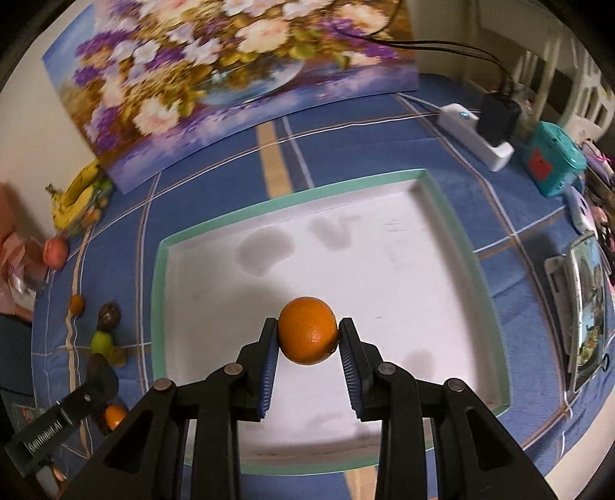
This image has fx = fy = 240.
Which way does the orange at (306, 323) have to go in the picture to reach the power strip? Up or down?
up
The power strip is where the orange at (306, 323) has to end up. Which way does it move, left or right?
right
If the robot picked up the orange at (306, 323) and set it down at the power strip, would the object move farther from the camera or closer to the camera?
farther
Is the orange at (306, 323) wider than a width of 12mm? Write 1 for yes and 0 for no.
1
